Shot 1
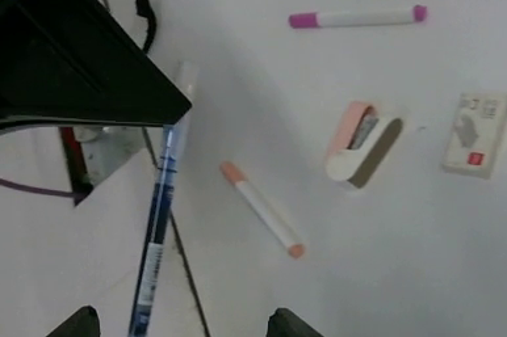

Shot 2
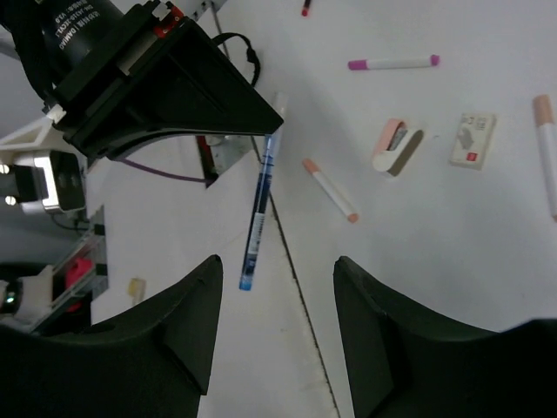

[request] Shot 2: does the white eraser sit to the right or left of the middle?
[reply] Right.
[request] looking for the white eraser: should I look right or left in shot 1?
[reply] Right.
